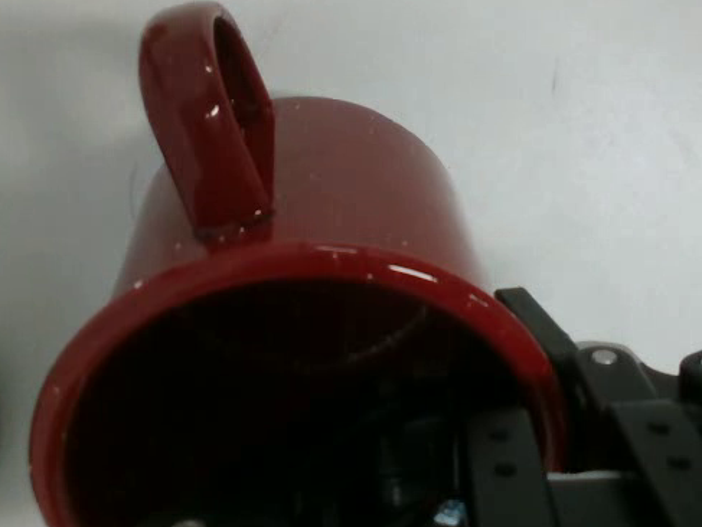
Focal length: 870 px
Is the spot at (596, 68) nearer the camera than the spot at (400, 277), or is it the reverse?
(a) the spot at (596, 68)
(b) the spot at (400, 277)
(b) the spot at (400, 277)

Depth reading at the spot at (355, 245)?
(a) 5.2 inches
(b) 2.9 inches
(a) 5.2 inches

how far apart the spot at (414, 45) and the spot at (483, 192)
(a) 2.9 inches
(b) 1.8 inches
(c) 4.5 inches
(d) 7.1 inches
(b) 1.8 inches

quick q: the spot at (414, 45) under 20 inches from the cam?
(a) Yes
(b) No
(a) Yes

